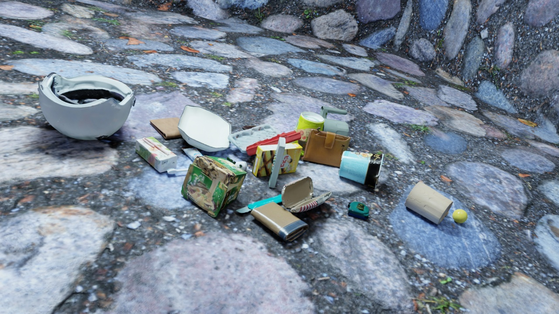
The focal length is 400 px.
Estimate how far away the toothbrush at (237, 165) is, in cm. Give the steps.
Edges: (166, 170), (247, 165)
Physical size parallel to the image plane ~ 21.5 cm
Size in pixels = sqrt((247 - 166)**2 + (170 - 165)**2) = 81 px
Depth = focal length * physical size / size in pixels = 400 * 21.5 / 81 = 106.2 cm
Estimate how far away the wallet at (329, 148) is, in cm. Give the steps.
Edges: (307, 139), (347, 149)
Physical size parallel to the image plane ~ 12.9 cm
Size in pixels = sqrt((347 - 307)**2 + (149 - 139)**2) = 41 px
Depth = focal length * physical size / size in pixels = 400 * 12.9 / 41 = 125.9 cm
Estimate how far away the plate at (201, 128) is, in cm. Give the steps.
Edges: (179, 120), (229, 142)
Physical size parallel to the image plane ~ 16.7 cm
Size in pixels = sqrt((229 - 179)**2 + (142 - 120)**2) = 55 px
Depth = focal length * physical size / size in pixels = 400 * 16.7 / 55 = 121.5 cm
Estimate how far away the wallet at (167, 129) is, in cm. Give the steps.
Edges: (149, 120), (179, 120)
Physical size parallel to the image plane ~ 9.2 cm
Size in pixels = 179 - 149 = 30 px
Depth = focal length * physical size / size in pixels = 400 * 9.2 / 30 = 122.7 cm
